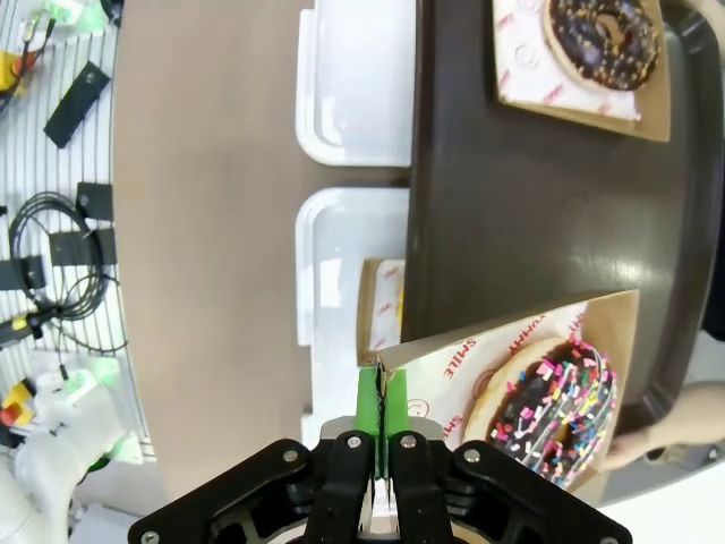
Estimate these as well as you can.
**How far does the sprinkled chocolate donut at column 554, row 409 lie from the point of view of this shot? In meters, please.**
0.164m.

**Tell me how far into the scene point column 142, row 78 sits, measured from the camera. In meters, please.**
0.412m.

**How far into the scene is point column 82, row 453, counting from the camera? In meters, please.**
0.525m.

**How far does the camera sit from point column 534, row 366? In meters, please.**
0.163m.

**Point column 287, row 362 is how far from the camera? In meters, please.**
0.510m.

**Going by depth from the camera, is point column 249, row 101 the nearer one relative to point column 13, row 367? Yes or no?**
Yes.

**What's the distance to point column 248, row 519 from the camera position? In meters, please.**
0.083m.

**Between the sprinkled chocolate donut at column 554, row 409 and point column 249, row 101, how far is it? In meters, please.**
0.431m.

